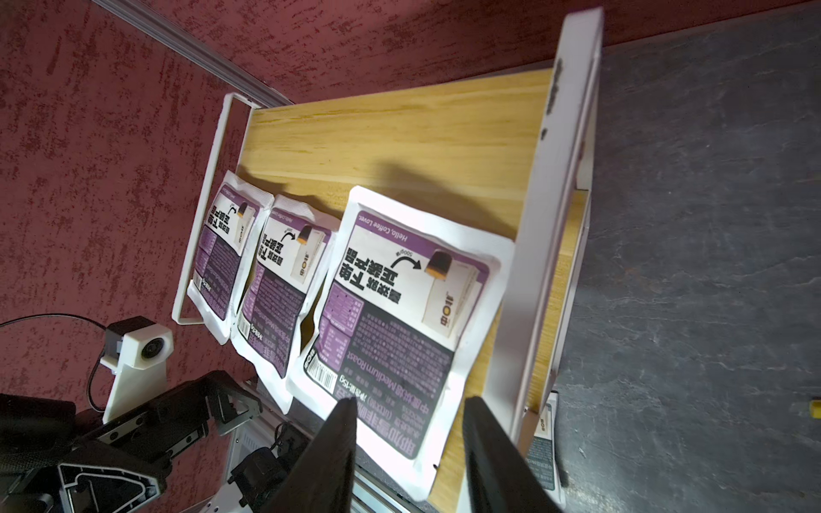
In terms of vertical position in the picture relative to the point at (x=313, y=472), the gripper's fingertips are further up.
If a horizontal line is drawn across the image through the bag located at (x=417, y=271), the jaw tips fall below it.
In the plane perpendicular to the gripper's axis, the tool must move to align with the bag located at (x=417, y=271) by 0.5 centimetres to the right and 1.4 centimetres up.
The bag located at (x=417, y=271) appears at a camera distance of 14.6 centimetres.
